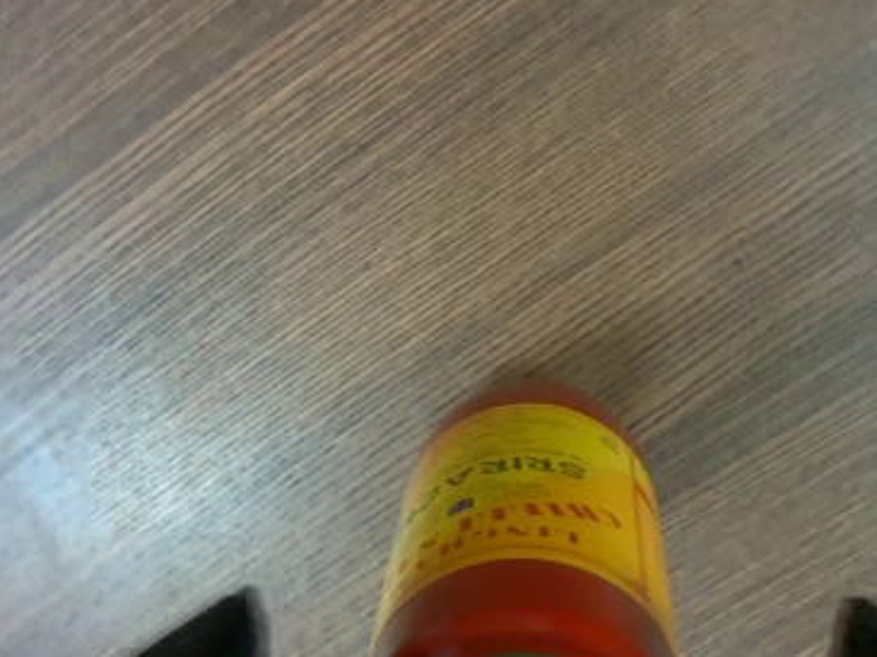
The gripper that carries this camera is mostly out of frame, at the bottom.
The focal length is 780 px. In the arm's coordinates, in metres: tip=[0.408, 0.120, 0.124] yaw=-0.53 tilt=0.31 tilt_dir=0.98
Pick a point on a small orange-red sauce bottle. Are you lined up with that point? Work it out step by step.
Small orange-red sauce bottle: pixel (524, 641)
Spot straight below the gripper: (544, 577)
Gap right in the picture ~ -0.004 m
Gap up in the picture ~ -0.006 m
Picture right, in the arm's axes = (cos(yaw), sin(yaw)) = (cos(-0.53), sin(-0.53)) = (0.863, -0.506)
Picture up, in the arm's axes = (-sin(yaw), cos(yaw)) = (0.506, 0.863)
Move = gap right * picture right + gap up * picture up = -0.004 * (0.863, -0.506) + (-0.006) * (0.506, 0.863) = (-0.006, -0.003) m
New position = tip + move = (0.408, 0.120) + (-0.006, -0.003) = (0.402, 0.117) m
Length of the move = sqrt((-0.006)**2 + (-0.003)**2) = 0.007 m
Lined up (within 0.02 m)? 0.007 < 0.02, so yes
